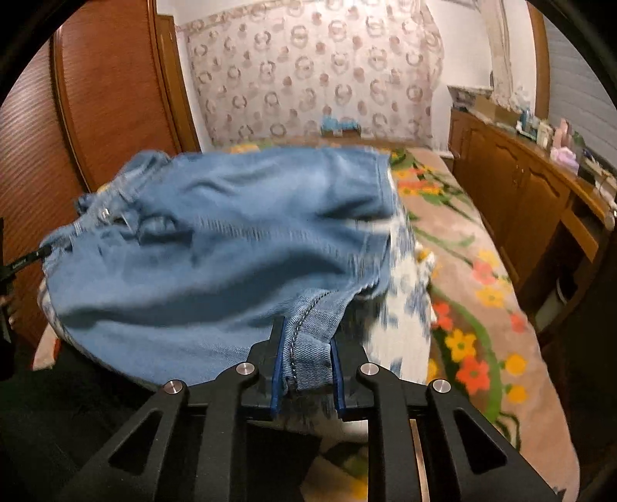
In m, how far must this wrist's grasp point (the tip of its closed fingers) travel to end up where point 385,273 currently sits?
0.092

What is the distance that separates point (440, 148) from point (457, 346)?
6.568 feet

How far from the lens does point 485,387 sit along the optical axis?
1.066ft

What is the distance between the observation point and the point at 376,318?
169mm

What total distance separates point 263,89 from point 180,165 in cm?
177.9

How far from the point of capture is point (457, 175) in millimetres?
1612

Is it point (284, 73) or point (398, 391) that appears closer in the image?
point (398, 391)

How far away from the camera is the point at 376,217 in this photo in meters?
0.250

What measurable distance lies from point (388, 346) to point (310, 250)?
9.9cm

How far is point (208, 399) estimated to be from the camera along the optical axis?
65 millimetres

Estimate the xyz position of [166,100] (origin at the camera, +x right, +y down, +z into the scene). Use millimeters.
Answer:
(-822, -977, 1013)

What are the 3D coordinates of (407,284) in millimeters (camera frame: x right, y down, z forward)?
(88, 16, 197)

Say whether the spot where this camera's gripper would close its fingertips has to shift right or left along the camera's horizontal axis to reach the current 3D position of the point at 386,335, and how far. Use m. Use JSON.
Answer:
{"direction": "right", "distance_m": 0.057}

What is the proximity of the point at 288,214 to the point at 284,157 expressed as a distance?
17.4cm

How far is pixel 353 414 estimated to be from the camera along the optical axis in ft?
0.211

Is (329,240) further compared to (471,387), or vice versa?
(471,387)

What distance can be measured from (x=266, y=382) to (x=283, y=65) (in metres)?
2.226

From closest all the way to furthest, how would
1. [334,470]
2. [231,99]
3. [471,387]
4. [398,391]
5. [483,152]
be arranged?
[398,391], [334,470], [471,387], [483,152], [231,99]

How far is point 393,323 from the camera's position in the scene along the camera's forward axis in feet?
0.558

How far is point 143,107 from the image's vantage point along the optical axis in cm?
87.5

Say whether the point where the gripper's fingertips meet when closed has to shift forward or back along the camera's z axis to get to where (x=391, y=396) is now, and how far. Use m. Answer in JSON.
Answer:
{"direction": "back", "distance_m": 0.068}

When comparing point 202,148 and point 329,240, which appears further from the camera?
point 202,148

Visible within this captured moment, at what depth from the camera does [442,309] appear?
1.502 ft

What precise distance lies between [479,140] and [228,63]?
2094 millimetres

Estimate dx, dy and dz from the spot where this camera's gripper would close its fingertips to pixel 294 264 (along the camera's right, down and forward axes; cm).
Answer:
(-1.1, -3.8, 7.5)

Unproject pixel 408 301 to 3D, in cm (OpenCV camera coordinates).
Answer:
(8.5, 2.9, 18.7)

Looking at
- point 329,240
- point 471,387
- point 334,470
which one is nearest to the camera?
point 329,240
